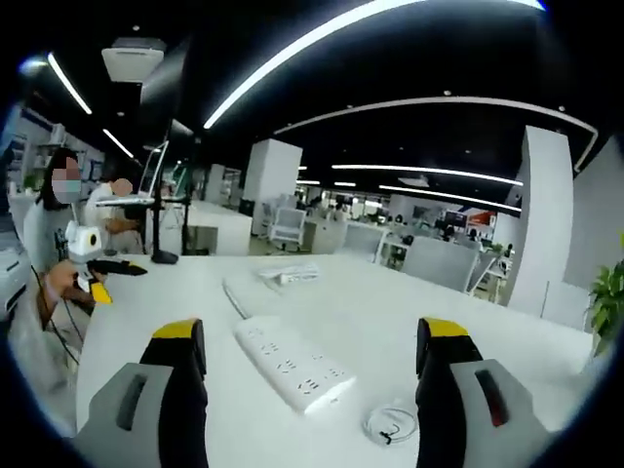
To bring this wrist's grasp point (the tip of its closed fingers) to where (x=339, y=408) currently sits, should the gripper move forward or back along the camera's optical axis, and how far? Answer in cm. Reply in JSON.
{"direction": "forward", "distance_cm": 7.1}

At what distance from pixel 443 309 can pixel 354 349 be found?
417 millimetres

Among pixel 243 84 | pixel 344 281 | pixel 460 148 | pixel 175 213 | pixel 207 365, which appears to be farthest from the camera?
pixel 460 148

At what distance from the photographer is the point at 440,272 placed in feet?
3.30

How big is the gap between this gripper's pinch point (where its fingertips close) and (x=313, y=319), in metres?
0.34

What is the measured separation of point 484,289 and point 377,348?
3347 millimetres

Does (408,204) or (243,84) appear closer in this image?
(243,84)

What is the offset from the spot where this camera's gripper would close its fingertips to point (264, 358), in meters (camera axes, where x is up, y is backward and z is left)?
(-0.127, -0.128, 0.078)

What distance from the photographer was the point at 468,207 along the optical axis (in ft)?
11.83

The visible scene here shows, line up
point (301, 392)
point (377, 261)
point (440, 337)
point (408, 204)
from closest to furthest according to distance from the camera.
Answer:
point (440, 337)
point (301, 392)
point (377, 261)
point (408, 204)

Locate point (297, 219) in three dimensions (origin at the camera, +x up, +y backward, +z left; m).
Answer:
(0.219, -3.391, 0.216)

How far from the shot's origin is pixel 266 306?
1.506ft

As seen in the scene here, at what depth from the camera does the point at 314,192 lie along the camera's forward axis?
5.55 m

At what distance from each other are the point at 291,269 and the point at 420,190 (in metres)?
4.71

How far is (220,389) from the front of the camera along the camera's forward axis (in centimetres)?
19.4

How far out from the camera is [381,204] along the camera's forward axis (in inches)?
190.49

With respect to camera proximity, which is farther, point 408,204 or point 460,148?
point 408,204

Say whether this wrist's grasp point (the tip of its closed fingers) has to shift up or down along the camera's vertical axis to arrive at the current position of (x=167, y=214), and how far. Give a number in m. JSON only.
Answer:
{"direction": "up", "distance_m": 0.244}

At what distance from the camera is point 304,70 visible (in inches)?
82.44

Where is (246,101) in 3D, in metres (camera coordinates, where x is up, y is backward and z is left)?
(2.482, -3.198, 1.224)

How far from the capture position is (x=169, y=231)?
1.69 meters

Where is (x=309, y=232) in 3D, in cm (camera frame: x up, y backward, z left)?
(1.1, -358.9, 2.5)

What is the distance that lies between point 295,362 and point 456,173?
4.61 meters

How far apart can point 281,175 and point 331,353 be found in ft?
16.52

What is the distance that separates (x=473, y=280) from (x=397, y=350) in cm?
170.0

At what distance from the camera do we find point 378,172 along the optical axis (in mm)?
4716

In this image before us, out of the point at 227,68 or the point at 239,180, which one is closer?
the point at 227,68
